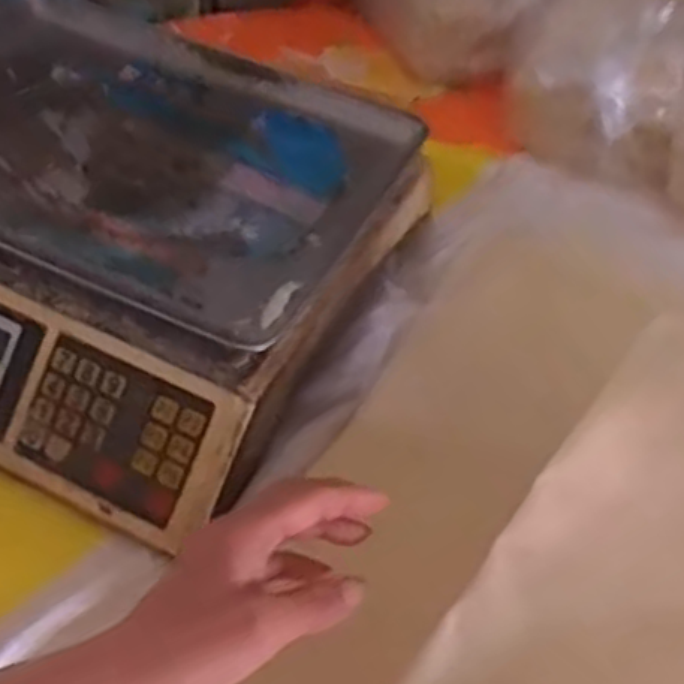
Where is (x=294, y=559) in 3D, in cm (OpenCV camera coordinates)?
(-2.3, 10.5, 46.3)

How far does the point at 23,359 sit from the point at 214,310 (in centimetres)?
12.0

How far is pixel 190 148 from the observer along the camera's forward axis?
2.095ft

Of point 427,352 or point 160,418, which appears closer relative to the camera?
point 160,418

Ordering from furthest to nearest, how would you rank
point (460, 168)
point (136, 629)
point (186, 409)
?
point (460, 168) > point (186, 409) > point (136, 629)

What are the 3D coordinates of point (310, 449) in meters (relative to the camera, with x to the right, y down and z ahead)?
(-0.019, 0.064, 0.569)

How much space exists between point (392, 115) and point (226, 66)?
124 mm

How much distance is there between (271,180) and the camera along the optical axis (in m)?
0.610

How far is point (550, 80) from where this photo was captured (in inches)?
27.40

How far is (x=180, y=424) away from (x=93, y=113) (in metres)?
0.250

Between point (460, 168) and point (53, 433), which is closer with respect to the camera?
point (53, 433)

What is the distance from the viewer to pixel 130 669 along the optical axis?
0.369m

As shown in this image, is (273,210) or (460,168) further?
(460,168)

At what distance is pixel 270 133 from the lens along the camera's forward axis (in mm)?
632

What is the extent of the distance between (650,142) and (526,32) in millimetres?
131

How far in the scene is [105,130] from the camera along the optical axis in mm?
643

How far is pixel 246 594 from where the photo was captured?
0.378 metres

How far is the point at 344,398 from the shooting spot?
60.0 cm

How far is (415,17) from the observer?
0.868 meters

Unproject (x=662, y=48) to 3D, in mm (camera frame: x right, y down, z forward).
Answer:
(225, -206, 699)

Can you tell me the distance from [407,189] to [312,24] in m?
0.316

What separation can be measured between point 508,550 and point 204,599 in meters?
0.142

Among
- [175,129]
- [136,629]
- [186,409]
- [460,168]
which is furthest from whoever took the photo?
[460,168]
